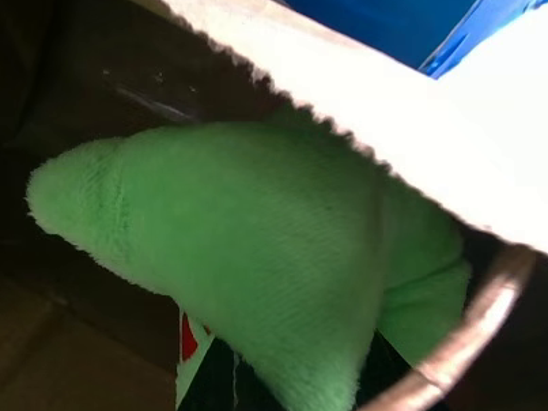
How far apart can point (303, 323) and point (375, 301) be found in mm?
13

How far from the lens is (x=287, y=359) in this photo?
0.066 meters

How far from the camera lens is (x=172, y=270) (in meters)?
0.077

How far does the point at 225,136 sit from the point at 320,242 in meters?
0.023

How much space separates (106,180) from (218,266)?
2.6 centimetres

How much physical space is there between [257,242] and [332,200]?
1.2 centimetres

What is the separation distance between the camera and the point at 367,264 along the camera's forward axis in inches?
2.88

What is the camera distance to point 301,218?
72mm

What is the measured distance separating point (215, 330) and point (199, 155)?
0.026m

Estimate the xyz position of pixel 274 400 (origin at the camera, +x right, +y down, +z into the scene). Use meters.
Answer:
(0.000, 0.024, 0.064)

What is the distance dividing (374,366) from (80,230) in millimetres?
51

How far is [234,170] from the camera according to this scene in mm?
77

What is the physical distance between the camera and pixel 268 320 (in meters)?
0.068

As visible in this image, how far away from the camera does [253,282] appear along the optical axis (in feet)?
0.231

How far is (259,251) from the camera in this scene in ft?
0.233

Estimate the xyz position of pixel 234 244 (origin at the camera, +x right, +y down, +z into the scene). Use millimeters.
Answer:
(-5, 5, 73)

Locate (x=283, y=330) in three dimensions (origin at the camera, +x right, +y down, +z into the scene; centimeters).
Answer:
(0.1, 1.6, 6.7)

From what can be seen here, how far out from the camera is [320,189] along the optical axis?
0.244ft
